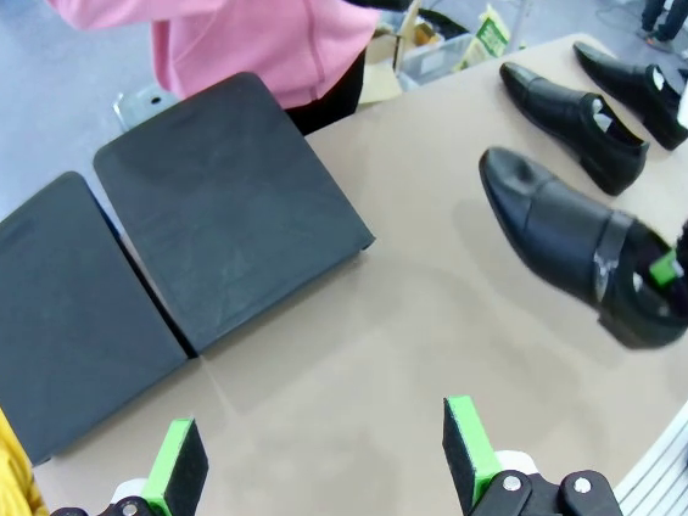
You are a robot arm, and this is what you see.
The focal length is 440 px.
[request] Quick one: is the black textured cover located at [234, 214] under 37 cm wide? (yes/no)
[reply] yes
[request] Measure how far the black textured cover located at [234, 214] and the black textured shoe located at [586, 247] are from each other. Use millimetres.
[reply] 347 mm
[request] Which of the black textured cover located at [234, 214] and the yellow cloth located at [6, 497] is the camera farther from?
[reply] the yellow cloth
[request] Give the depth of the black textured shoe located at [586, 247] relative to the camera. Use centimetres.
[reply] 35.4 cm
